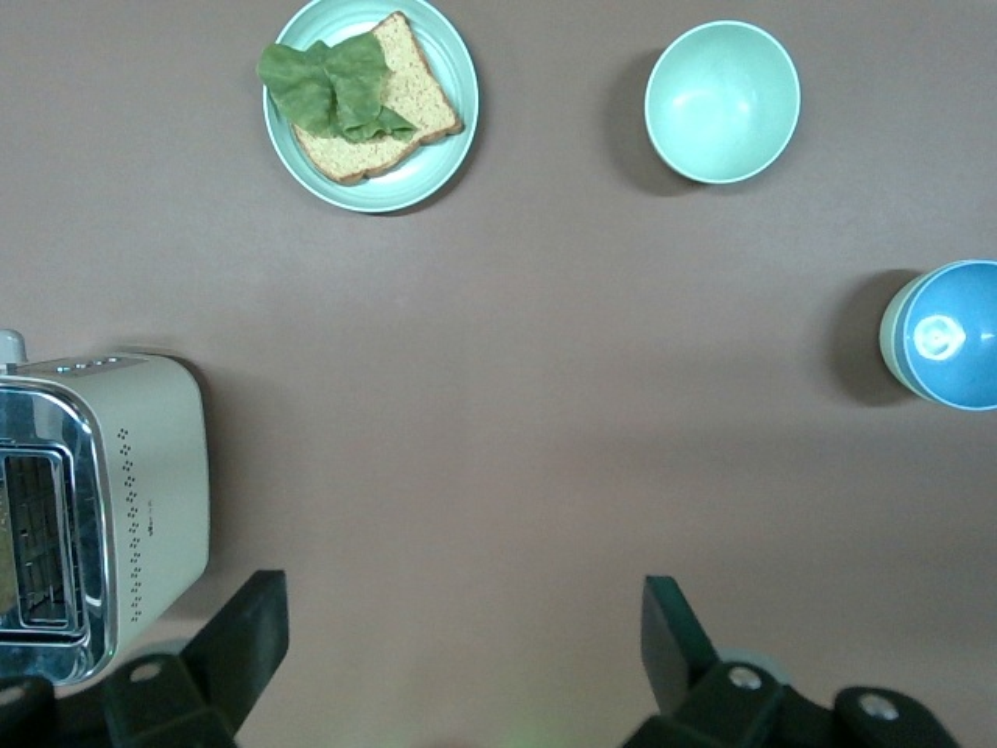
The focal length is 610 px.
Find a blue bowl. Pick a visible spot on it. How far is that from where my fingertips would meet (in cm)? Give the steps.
Where the fingertips would meet: at (465, 609), depth: about 16.4 cm
Blue bowl: at (722, 100), depth: about 56.1 cm
Forward = object depth - fingertip depth = 56.1 - 16.4 = 39.7 cm
Right of the fingertips: about 21.5 cm
Down from the fingertips: about -32.4 cm
Distance = sqrt(forward^2 + right^2 + down^2) = sqrt(39.7^2 + 21.5^2 + (-32.4)^2) = 55.6 cm
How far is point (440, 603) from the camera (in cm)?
65.6
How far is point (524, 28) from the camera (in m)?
0.565
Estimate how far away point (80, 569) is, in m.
0.466
